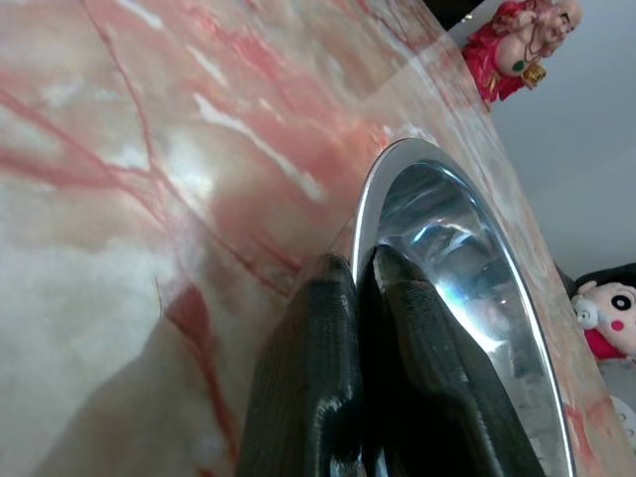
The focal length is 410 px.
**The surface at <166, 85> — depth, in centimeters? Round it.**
15 centimeters

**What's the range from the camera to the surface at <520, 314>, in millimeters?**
210 millimeters

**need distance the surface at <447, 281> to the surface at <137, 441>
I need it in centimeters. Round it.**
16 centimeters

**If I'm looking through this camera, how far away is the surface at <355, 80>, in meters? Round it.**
0.30 meters

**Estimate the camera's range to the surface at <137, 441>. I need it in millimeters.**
91 millimeters

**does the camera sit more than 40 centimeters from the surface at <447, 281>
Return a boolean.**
False

